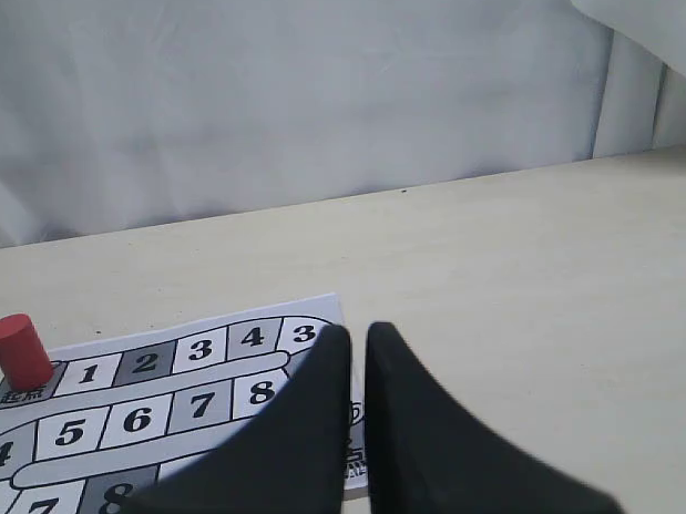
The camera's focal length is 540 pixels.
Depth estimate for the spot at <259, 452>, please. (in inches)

2.7

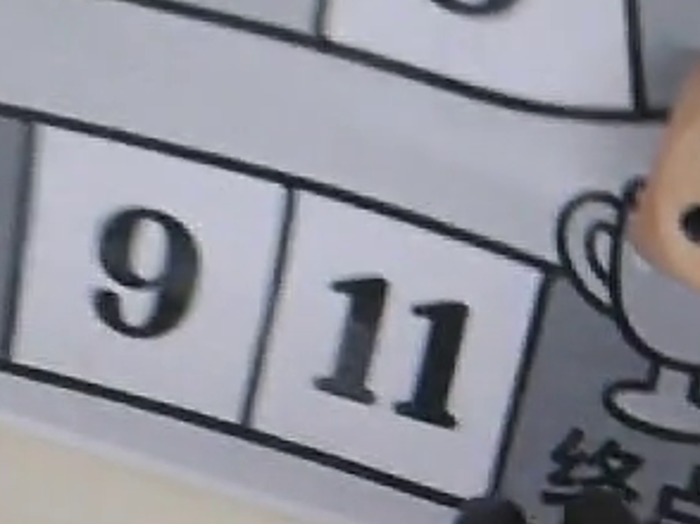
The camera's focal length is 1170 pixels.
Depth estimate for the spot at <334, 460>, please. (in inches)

8.5

